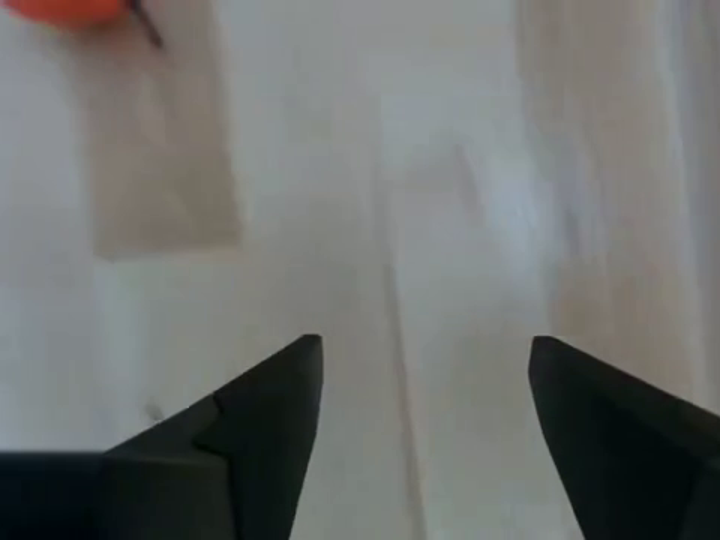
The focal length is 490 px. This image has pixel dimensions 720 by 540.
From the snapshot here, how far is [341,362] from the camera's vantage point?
141 millimetres

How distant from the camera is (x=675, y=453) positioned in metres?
0.059

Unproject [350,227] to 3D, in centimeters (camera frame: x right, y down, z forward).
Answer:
(-0.3, -1.2, 14.0)

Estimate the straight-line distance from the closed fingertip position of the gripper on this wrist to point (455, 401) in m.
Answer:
0.038

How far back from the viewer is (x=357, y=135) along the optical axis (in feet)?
0.457

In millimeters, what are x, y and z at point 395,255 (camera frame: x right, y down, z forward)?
(10, -4, 139)

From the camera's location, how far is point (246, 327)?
0.470 ft

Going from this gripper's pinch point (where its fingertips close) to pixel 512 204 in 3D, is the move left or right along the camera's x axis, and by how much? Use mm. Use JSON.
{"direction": "right", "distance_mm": 27}

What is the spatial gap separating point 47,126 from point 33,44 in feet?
0.079

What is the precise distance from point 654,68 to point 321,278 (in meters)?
0.110

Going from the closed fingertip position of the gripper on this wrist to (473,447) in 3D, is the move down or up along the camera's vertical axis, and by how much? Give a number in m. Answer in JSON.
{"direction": "down", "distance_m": 0.032}

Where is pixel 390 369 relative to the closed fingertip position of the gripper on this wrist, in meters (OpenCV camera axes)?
(-0.007, 0.009, 0.032)

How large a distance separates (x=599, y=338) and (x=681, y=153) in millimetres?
57

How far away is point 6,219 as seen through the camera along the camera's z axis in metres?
0.148

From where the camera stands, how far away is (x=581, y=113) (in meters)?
0.134

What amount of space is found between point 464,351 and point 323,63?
3.59 inches

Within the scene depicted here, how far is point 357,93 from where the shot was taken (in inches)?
5.47

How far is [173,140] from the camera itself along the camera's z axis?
143mm

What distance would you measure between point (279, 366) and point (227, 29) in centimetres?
10.4

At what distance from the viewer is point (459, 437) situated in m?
0.139

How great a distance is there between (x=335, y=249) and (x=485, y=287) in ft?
0.144

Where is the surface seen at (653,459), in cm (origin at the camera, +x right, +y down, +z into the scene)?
(3.9, 2.5, 6.3)
